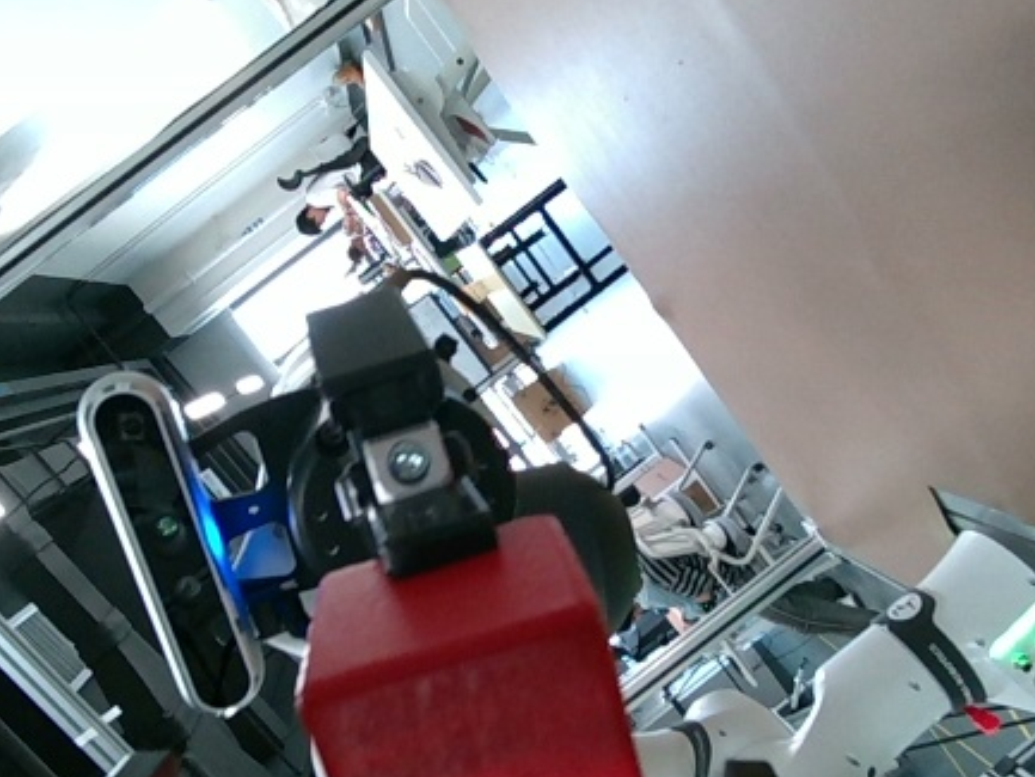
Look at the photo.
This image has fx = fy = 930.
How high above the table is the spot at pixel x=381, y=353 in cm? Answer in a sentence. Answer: The spot at pixel x=381, y=353 is 35.5 centimeters above the table.
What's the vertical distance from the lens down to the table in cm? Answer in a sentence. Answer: The camera is 34.5 centimeters above the table.
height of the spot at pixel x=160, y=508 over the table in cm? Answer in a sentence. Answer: Relative to the table, the height of the spot at pixel x=160, y=508 is 44.6 centimeters.
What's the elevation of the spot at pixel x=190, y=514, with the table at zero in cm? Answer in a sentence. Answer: Measured up from the table, the spot at pixel x=190, y=514 is at 44.1 centimeters.
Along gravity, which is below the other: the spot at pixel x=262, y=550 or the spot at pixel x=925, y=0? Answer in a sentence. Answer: The one that's lower is the spot at pixel x=925, y=0.
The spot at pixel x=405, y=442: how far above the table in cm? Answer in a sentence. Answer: The spot at pixel x=405, y=442 is 36.5 centimeters above the table.
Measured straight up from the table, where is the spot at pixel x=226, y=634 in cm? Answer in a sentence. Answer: The spot at pixel x=226, y=634 is 46.1 centimeters above the table.
